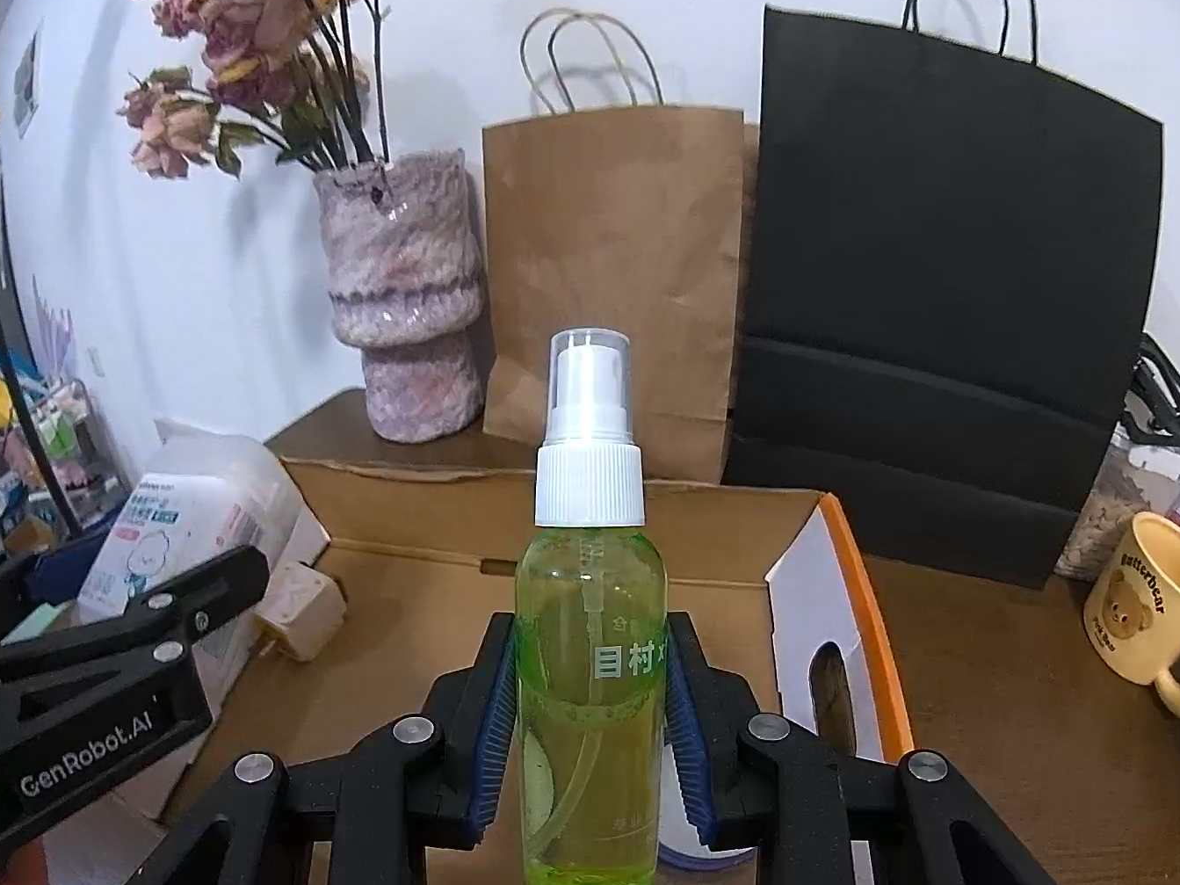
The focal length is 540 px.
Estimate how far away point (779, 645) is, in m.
0.257
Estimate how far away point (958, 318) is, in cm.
23.4
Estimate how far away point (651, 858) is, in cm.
10.0
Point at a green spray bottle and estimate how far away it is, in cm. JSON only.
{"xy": [590, 681], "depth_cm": 9.4}
